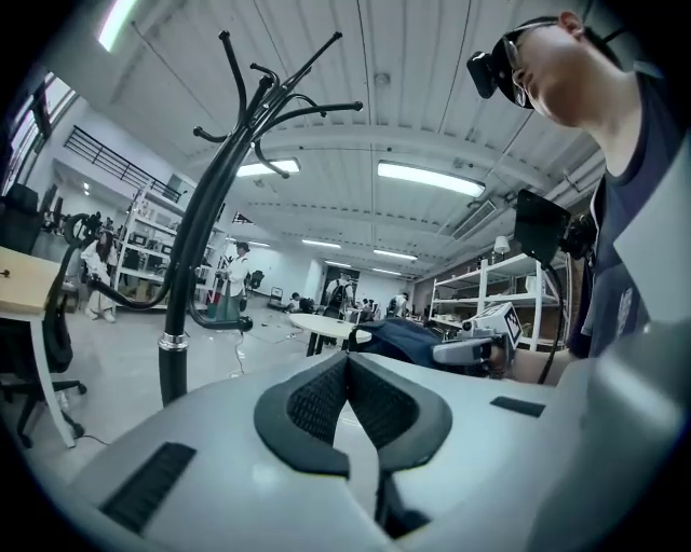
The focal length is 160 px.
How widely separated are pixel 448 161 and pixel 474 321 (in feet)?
7.09

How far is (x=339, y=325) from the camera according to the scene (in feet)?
6.30

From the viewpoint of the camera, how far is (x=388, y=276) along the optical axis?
15.556 ft

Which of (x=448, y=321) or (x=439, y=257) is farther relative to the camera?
(x=439, y=257)

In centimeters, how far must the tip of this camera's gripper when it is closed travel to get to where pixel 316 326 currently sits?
159.9

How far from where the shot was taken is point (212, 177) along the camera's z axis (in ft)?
0.66

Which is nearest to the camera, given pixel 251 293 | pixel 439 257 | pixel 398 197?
pixel 398 197

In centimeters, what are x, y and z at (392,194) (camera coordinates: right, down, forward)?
(78.6, -130.0, 248.1)

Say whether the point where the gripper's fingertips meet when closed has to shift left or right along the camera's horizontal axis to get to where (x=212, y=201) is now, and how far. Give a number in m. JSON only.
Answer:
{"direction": "left", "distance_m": 0.218}

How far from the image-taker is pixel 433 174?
140.8cm

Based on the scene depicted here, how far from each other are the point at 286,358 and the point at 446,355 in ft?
8.26

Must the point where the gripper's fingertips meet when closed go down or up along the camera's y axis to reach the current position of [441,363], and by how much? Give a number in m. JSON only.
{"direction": "down", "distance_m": 0.072}

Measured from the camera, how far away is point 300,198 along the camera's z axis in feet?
10.46

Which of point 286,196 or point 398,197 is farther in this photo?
point 286,196

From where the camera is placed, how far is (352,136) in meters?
1.38

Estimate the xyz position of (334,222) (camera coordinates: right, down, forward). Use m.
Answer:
(-0.254, -1.208, 3.782)

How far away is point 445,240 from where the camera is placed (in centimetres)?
329.7

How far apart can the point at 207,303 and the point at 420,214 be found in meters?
4.76

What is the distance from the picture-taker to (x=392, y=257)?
4188mm

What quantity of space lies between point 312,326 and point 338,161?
2155 mm

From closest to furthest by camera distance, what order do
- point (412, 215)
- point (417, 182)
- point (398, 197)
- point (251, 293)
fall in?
1. point (417, 182)
2. point (398, 197)
3. point (412, 215)
4. point (251, 293)

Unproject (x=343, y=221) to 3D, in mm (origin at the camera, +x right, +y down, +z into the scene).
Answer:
(-21, -1191, 3650)

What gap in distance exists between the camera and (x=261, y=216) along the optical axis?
163.46 inches

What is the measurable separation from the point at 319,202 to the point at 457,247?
10.835 ft

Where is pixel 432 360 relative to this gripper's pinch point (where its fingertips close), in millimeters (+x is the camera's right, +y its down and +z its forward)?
(114, 69, 85)

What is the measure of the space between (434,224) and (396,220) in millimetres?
795

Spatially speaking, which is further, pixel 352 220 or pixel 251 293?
pixel 251 293
